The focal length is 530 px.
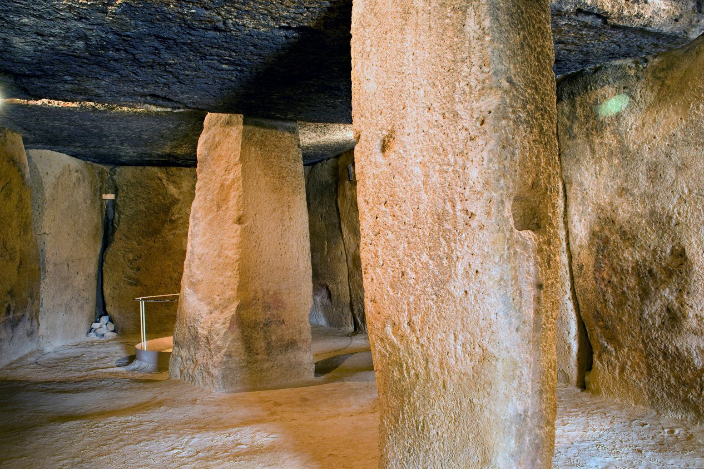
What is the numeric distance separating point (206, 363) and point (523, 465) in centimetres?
244

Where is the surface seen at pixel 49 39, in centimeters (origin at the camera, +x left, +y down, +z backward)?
(122, -79, -213)

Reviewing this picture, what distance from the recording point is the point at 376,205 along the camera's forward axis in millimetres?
1604

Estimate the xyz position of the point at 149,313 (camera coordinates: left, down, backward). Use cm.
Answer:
(230, 89, -599)

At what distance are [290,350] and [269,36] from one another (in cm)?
210

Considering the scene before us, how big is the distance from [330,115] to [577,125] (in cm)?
148

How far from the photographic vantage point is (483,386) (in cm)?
135

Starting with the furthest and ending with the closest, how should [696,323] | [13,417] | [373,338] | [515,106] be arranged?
[13,417] > [696,323] > [373,338] > [515,106]

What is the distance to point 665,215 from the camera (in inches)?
98.6

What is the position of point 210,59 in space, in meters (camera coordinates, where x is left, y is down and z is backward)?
(0.64, -0.79, -2.39)

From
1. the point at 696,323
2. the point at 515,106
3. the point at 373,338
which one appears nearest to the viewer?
the point at 515,106

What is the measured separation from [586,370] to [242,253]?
2.18 metres

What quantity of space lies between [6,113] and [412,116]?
3.23 m

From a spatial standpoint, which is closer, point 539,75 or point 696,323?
point 539,75

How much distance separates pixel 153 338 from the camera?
5.55 metres

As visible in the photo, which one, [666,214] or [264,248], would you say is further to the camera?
[264,248]

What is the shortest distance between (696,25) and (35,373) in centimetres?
462

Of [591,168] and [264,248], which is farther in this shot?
[264,248]

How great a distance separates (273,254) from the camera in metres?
3.47

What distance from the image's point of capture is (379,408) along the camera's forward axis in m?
1.65

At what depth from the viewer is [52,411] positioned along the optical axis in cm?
296

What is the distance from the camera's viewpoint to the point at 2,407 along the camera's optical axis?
3037mm

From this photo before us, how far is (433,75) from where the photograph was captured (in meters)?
1.44
